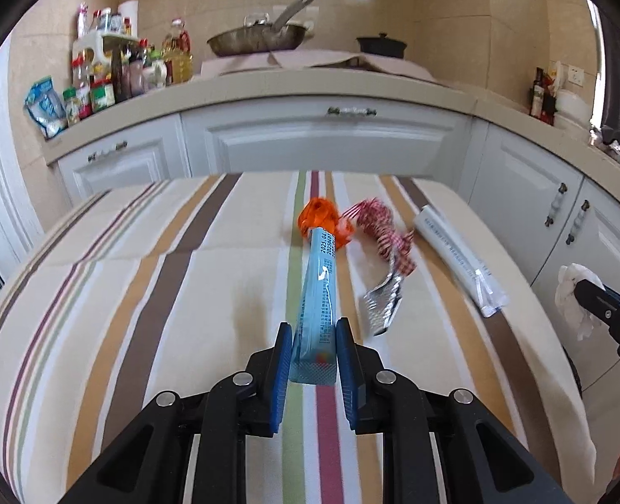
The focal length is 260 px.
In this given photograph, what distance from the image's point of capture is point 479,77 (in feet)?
1.932

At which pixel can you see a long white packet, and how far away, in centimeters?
[456, 259], 21.2 centimeters

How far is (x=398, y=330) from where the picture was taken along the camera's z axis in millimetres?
171

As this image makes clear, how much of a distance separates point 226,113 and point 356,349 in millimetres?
563

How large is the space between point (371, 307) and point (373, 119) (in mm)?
547

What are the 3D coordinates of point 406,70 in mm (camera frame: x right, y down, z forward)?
(282, -545, 581)

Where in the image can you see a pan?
(256, 38)

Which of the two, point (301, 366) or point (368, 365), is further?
point (301, 366)

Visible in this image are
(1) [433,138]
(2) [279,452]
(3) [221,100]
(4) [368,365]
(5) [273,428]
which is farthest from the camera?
(1) [433,138]

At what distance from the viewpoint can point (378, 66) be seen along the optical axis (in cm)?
50.7

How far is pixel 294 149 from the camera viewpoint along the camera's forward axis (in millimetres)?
578

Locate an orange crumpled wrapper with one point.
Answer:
(322, 222)

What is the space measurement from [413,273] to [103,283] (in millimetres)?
314

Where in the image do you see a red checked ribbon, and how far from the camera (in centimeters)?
(387,232), 23.1 centimeters

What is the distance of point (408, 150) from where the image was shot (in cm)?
63.6

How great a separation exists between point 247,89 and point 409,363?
0.554m

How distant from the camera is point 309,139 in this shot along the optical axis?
1.872 feet

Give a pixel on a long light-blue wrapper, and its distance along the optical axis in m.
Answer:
[318, 287], 0.132 m

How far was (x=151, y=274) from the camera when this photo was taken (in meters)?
0.218

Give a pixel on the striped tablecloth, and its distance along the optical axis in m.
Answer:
(143, 303), 0.188 m

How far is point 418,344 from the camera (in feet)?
0.526

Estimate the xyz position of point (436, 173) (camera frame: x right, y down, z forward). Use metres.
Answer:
(0.389, -0.250, 0.701)

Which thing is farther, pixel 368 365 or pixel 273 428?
pixel 368 365
